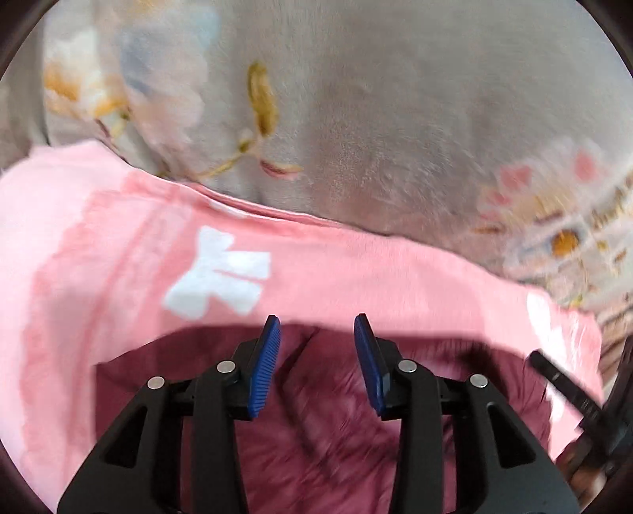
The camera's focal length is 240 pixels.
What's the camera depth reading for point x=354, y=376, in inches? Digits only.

6.7

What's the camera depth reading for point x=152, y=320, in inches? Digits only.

6.7

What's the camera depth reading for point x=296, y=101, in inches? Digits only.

6.8

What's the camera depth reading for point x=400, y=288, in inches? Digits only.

10.2

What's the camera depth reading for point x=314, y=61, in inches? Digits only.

5.5

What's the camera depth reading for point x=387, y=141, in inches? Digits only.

7.5

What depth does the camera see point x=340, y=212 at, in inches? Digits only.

11.3

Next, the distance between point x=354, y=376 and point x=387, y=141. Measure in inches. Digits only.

7.8

